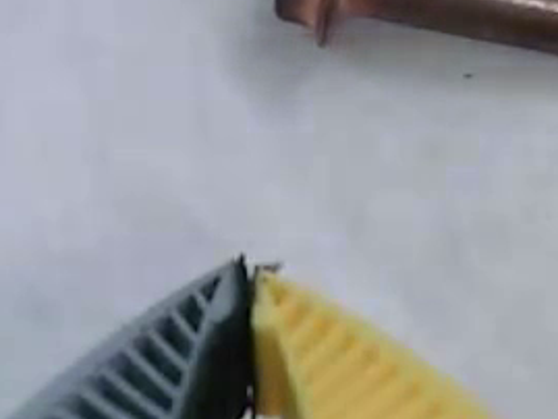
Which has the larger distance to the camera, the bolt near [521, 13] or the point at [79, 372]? The bolt near [521, 13].
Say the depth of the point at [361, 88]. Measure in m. 0.147 metres.
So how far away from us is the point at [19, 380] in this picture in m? 0.147 metres.
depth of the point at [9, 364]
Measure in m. 0.148 metres.
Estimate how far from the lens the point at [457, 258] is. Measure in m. 0.144 metres.
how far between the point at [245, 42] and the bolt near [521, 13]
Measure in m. 0.044 metres.
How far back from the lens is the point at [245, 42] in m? 0.150 metres.
